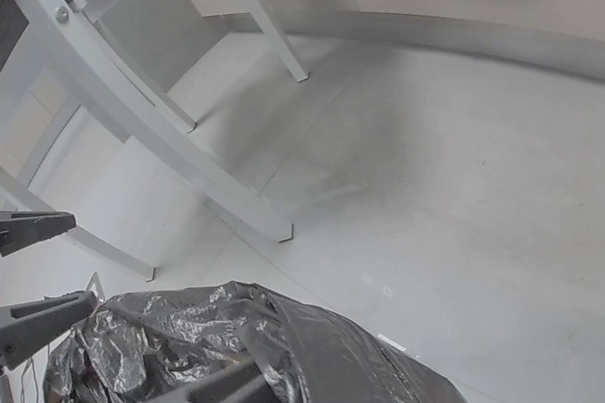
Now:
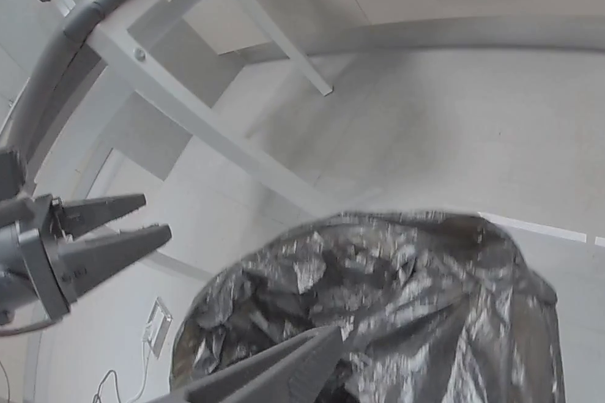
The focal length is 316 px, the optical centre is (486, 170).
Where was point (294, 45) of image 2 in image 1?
[271, 21]
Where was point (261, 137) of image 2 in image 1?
[221, 119]
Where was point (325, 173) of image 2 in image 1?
[281, 171]
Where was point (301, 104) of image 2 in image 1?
[272, 86]
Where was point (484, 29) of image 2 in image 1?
[486, 36]
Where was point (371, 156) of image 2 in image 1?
[334, 162]
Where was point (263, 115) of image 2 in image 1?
[232, 91]
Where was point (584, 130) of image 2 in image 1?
[583, 173]
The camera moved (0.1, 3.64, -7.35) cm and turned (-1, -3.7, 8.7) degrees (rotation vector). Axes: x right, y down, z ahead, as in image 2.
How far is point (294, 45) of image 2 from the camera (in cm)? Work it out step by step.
Match in image 1: (271, 21)
Lens distortion: too large to triangulate
Estimated depth ≈ 58.1 cm
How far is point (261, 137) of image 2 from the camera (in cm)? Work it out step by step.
Match in image 1: (221, 119)
Lens distortion: too large to triangulate
Estimated depth ≈ 69.8 cm
